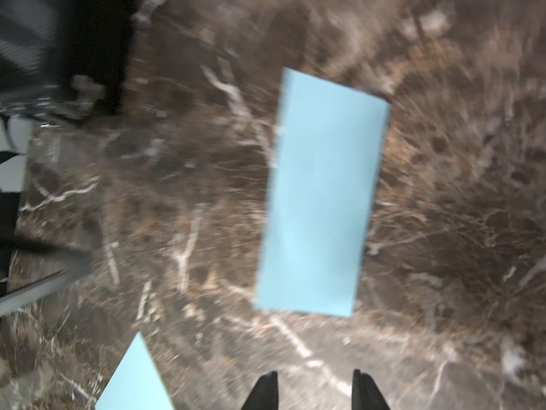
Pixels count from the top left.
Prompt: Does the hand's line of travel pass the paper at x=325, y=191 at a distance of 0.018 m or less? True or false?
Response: False.

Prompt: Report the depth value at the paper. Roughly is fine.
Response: 0.16 m.

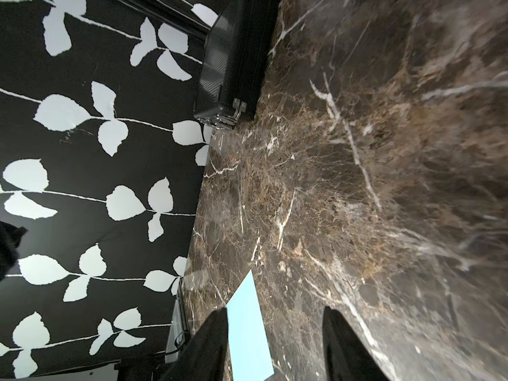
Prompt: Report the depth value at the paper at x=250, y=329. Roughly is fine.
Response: 0.29 m.

